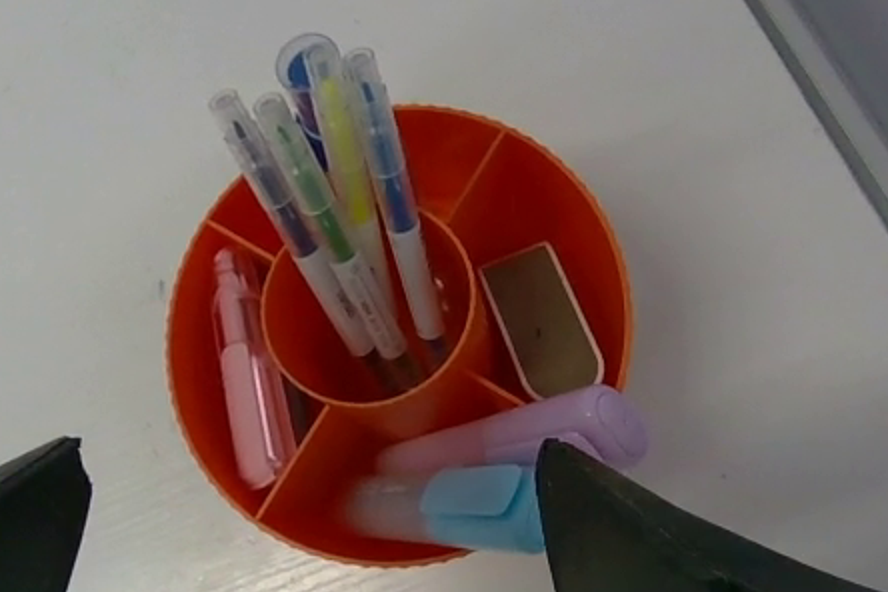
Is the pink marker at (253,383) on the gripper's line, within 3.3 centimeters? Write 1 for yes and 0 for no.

0

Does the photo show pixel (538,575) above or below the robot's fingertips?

Below

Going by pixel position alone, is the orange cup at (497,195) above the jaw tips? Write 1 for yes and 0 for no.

1

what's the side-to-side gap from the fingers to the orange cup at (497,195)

Right by 5.8 centimeters

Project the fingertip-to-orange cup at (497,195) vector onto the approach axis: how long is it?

13.1 centimeters

